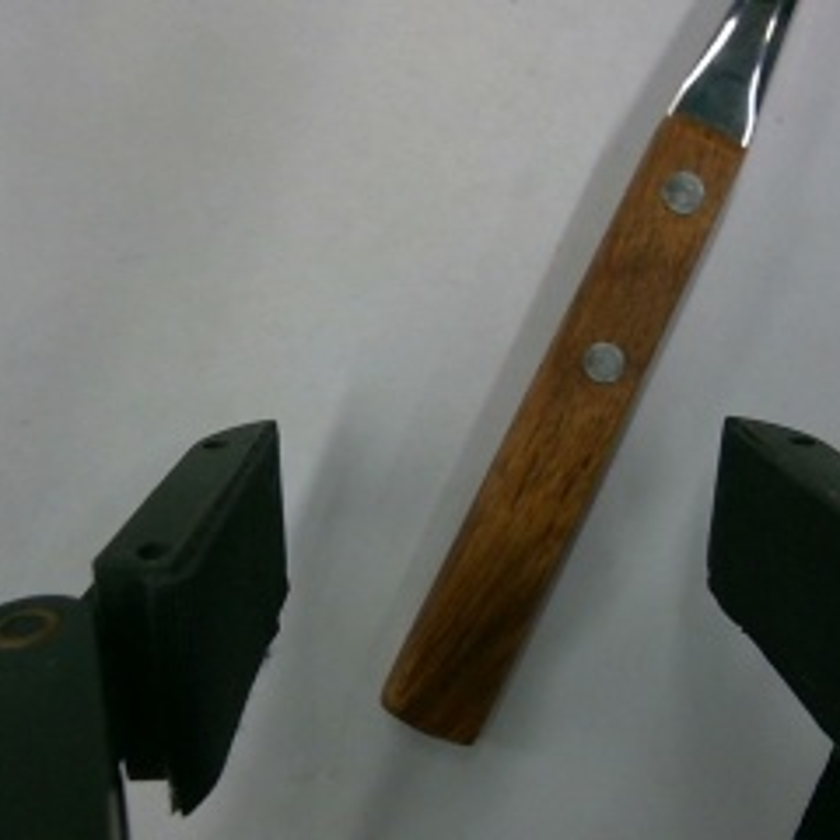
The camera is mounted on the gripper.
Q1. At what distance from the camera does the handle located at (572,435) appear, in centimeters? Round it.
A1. 12

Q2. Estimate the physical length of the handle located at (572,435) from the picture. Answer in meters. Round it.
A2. 0.10

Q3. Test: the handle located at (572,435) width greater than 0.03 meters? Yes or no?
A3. No

